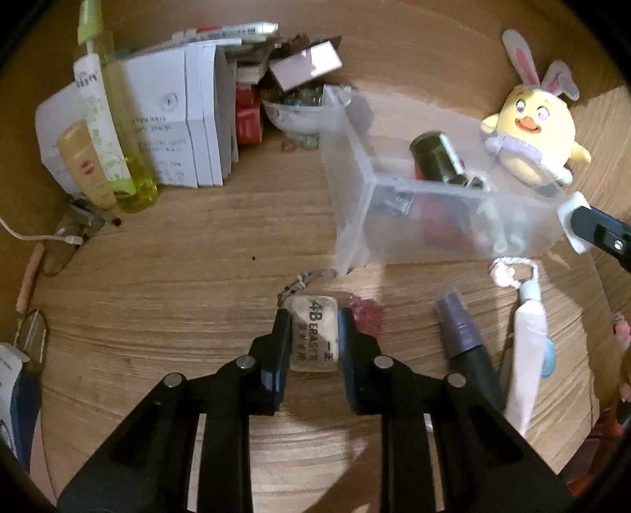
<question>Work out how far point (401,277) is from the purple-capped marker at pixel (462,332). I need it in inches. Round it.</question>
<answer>2 in</answer>
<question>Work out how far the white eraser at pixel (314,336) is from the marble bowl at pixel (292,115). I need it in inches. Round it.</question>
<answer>8 in</answer>
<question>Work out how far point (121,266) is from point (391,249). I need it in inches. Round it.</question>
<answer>8 in</answer>
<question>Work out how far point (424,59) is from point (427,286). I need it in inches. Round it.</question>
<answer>13 in</answer>
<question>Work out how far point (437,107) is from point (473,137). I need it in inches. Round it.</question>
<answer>3 in</answer>
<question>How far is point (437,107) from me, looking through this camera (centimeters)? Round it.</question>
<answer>20 cm</answer>
